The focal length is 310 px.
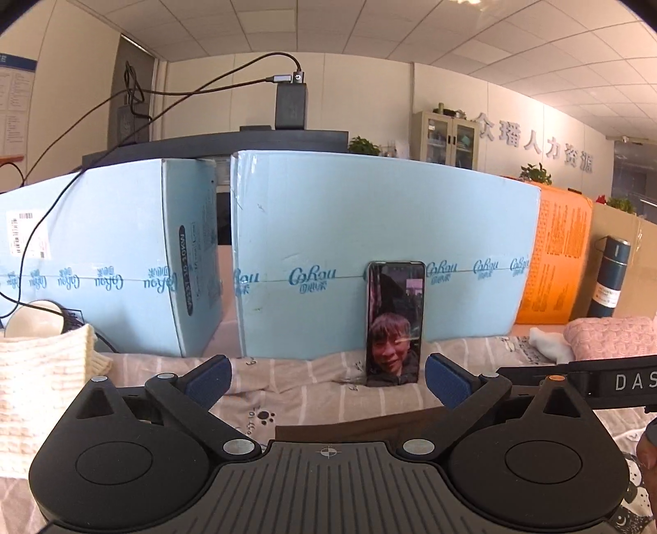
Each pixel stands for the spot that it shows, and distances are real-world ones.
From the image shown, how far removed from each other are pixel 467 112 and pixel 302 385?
14.752ft

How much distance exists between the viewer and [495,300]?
1.474ft

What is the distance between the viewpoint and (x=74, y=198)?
27.6cm

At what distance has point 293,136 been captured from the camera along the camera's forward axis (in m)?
0.34

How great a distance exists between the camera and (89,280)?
0.32 m

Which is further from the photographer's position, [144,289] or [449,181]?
[449,181]

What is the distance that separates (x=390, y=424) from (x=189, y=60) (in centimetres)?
463.4

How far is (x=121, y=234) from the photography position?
0.979ft

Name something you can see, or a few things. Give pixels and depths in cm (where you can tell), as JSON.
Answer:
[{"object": "single dark flask", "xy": [607, 279]}, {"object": "patterned sheet", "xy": [311, 394], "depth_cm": 33.2}, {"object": "pink knit", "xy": [612, 336]}, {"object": "blue boxes", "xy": [369, 229], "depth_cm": 34.6}, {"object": "cream knit", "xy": [44, 382]}]

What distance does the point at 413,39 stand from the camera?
2.57 meters

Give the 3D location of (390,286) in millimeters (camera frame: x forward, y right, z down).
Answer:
(359, 72, 4)

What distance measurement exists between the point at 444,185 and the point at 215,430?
1.221 ft

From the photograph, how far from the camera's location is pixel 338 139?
34.1 cm

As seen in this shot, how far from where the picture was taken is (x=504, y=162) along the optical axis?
3.76m

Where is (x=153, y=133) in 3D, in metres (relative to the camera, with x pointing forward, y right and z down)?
(3.322, -2.402, -2.035)

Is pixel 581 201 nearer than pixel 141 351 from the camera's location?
No

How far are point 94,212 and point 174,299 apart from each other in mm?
153

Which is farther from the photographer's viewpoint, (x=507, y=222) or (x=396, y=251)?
(x=507, y=222)
